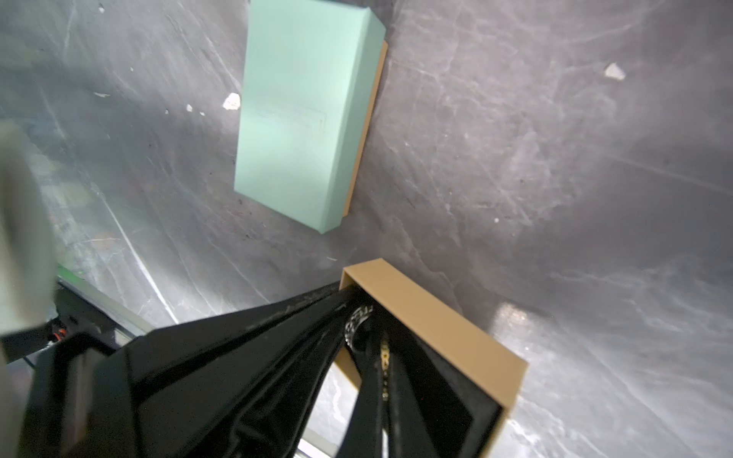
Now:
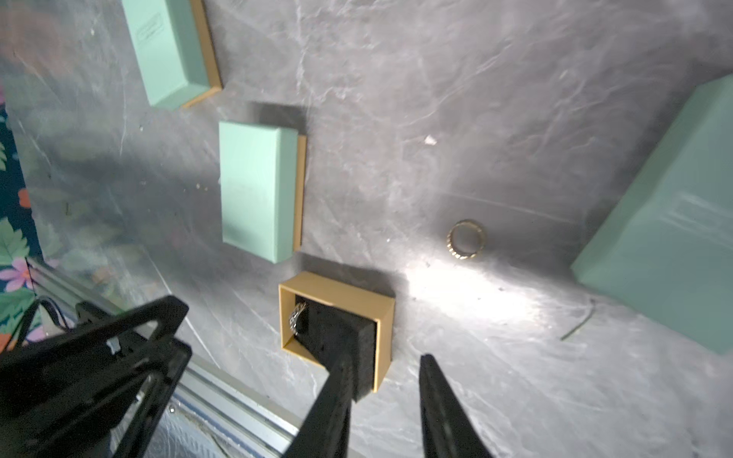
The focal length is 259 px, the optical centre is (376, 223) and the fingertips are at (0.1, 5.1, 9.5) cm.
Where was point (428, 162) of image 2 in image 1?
[600, 108]
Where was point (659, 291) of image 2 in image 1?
out of view
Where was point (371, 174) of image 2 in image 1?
[491, 117]
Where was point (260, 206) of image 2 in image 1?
[312, 140]
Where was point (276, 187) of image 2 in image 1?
[346, 109]
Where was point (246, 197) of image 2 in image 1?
[286, 125]
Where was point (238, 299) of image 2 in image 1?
[238, 273]
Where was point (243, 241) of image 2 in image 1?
[268, 193]
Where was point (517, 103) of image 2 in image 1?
out of view
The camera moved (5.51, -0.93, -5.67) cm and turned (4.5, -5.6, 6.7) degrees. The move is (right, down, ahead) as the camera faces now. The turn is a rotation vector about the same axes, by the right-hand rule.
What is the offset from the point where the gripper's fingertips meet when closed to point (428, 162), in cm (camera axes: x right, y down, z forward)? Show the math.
Same point in image 1: (600, 108)
Lens distortion: small
Without the rotation = (600, 108) rotated by (-4.5, 5.6, -6.7) degrees = (623, 94)
Shift in x = 623 − 428 = 195 px
Pixels from centre = 623 − 376 = 247 px
Depth = (focal length × move right − pixels from centre × move ahead) / shift = (259 × 5.51 − 247 × (-5.67)) / 195 = (1427.09 − (-1400.49)) / 195 = 2827.58 / 195 = 14.5 cm
Right of the camera ≈ 2.9 cm
Down from the camera ≈ -3.2 cm
Offset = (right, down, depth) − fingertips = (2.9, -3.2, 14.5) − (0.1, 5.1, 9.5) = (2.8, -8.3, 5.0) cm
Between the fingers? no
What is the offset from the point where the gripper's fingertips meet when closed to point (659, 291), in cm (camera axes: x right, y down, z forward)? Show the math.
Same point in image 1: out of view, so can't triangulate
Depth by eye ≈ 10.1 cm
Right of the camera ≈ 11.1 cm
Down from the camera ≈ 2.5 cm
Offset = (right, down, depth) − fingertips = (11.1, 2.5, 10.1) − (0.1, 5.1, 9.5) = (11.0, -2.6, 0.6) cm
Between the fingers? no
